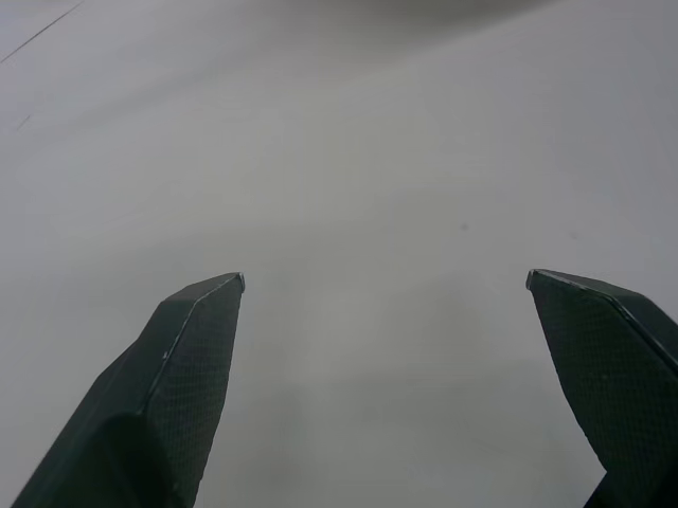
[request] Does pixel x=600, y=397 appear closer to the camera than pixel x=537, y=293 in this picture?
[reply] Yes.
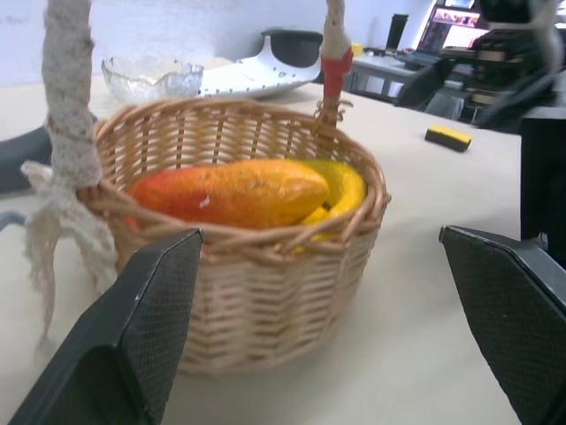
[request] Does pixel x=254, y=272 appear closer to the camera than pixel x=347, y=57 in this picture?
[reply] Yes.
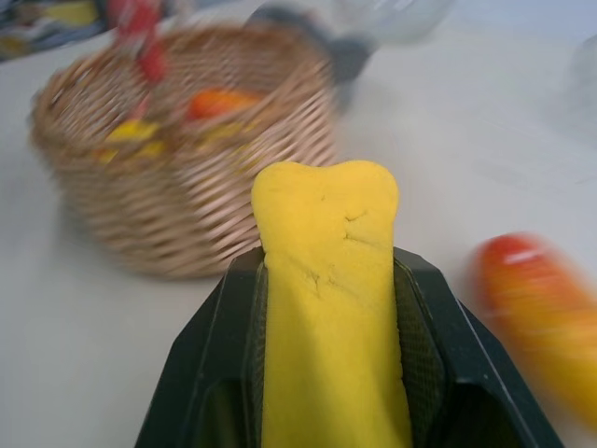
[request] Does pixel x=280, y=146 appear closer to the camera than pixel x=395, y=328 in this picture?
[reply] No.
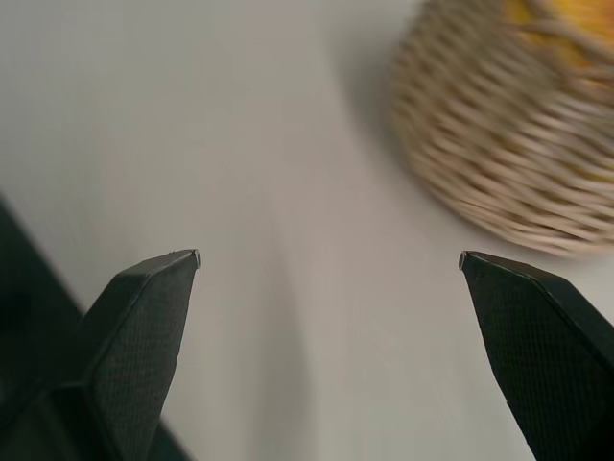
[request] Does pixel x=464, y=188 appear closer to the camera than pixel x=175, y=326 in this picture?
[reply] No.
